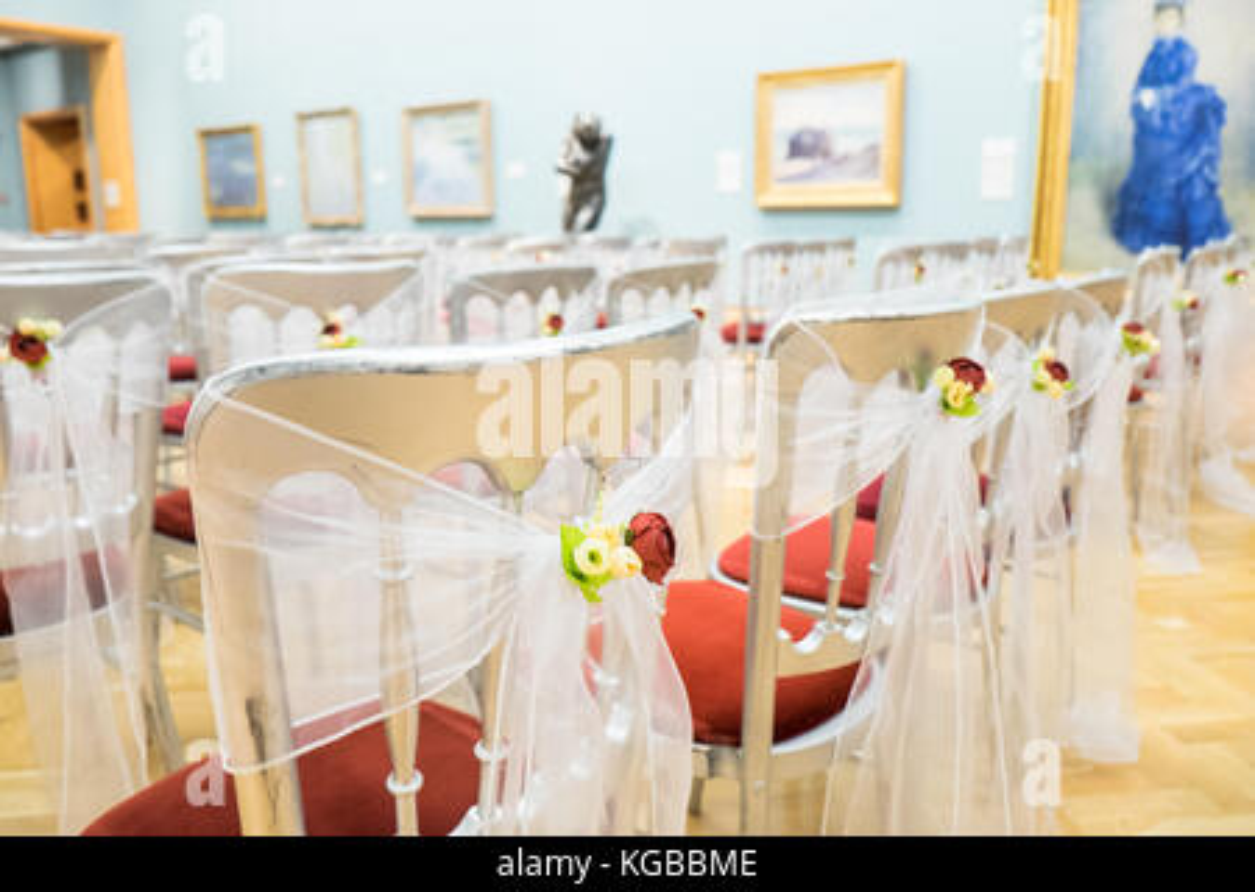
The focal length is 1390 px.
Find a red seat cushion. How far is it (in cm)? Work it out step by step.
Pixel: (327, 787)
Opposite edges: (85, 832), (478, 765)
Apparent size = sqrt((478 - 85)^2 + (832 - 765)^2) = 399 px
Actual size ≈ 39.4 cm
Distance = focal length * actual size / apparent size = 1390 * 39.4 / 399 = 137.3 cm
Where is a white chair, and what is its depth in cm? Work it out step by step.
Pixel: (414, 600)
Opposite edges: (375, 829), (453, 349)
Apparent size = sqrt((453 - 375)^2 + (829 - 349)^2) = 486 px
Actual size ≈ 39.0 cm
Distance = focal length * actual size / apparent size = 1390 * 39.0 / 486 = 111.5 cm
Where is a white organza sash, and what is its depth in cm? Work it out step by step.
Pixel: (916, 597)
Opposite edges: (893, 374), (938, 832)
Apparent size = sqrt((938 - 893)^2 + (832 - 374)^2) = 460 px
Actual size ≈ 54.9 cm
Distance = focal length * actual size / apparent size = 1390 * 54.9 / 460 = 165.9 cm
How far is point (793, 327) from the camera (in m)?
1.391
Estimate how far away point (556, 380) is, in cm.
109.9
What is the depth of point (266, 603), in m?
1.072
